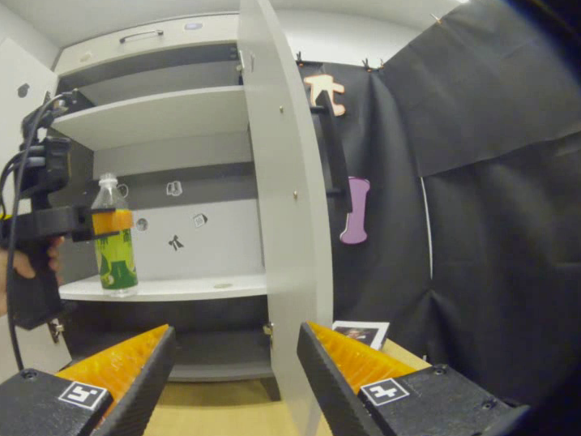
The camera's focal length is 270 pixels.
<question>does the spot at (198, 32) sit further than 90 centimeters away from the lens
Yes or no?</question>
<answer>No.</answer>
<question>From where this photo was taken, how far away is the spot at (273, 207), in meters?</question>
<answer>Looks like 0.351 meters.</answer>
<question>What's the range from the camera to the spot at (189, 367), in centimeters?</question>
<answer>Looks like 50.0 centimeters.</answer>
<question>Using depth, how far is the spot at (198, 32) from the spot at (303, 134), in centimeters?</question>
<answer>My estimate is 55.0 centimeters.</answer>
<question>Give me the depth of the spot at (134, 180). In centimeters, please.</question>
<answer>Roughly 69.2 centimeters from the viewpoint.</answer>
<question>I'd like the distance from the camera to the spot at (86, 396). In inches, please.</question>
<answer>The camera is 1.8 inches from the spot at (86, 396).</answer>
